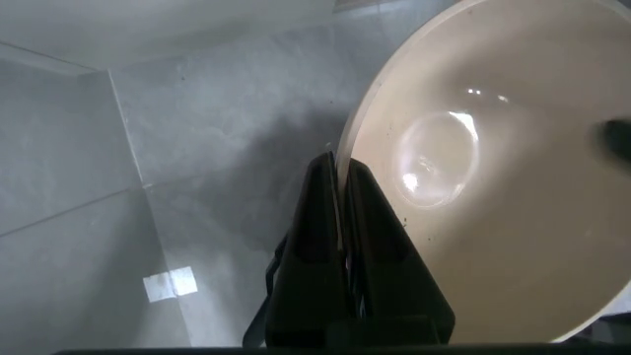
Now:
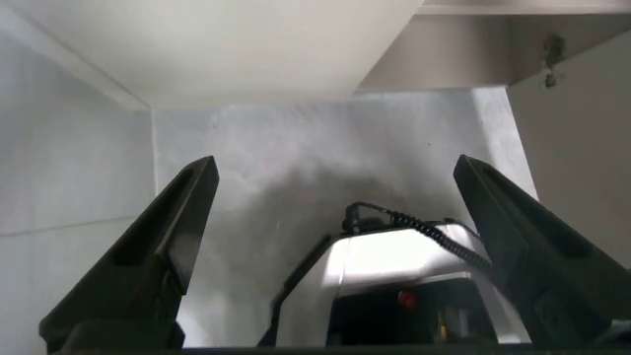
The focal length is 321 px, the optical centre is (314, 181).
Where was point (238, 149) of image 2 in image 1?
[213, 101]
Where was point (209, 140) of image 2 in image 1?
[179, 95]
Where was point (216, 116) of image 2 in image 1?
[181, 65]
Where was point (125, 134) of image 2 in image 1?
[72, 105]
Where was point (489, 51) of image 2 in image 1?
out of view
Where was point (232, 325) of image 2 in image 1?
[240, 285]
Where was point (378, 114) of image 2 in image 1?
[374, 34]
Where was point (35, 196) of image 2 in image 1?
out of view
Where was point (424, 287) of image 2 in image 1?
hidden
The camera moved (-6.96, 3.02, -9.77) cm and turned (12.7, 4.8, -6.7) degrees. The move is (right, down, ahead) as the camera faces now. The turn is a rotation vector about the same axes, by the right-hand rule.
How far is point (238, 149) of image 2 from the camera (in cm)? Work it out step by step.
Same point in image 1: (213, 101)
Lens distortion: small
With the camera's turn undone = (213, 101) rotated by (-12.7, -4.8, 6.7) degrees = (193, 160)
Disparity in x = 193 - 238 = -45 px
Pixels from centre = 193 - 314 = -121 px
Depth = (focal length × move right - pixels from centre × move ahead) / disparity = (321 × (-6.96) - (-121) × (-9.77)) / (-45) = (-2234.16 - 1182.17) / (-45) = -3416.33 / (-45) = 75.9 cm
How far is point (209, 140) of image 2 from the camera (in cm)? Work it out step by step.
Same point in image 1: (179, 95)
Lens distortion: small
With the camera's turn undone = (179, 95) rotated by (-12.7, -4.8, 6.7) degrees = (159, 150)
Disparity in x = 159 - 209 = -50 px
Pixels from centre = 159 - 314 = -155 px
Depth = (focal length × move right - pixels from centre × move ahead) / disparity = (321 × (-6.96) - (-155) × (-9.77)) / (-50) = (-2234.16 - 1514.35) / (-50) = -3748.51 / (-50) = 75.0 cm
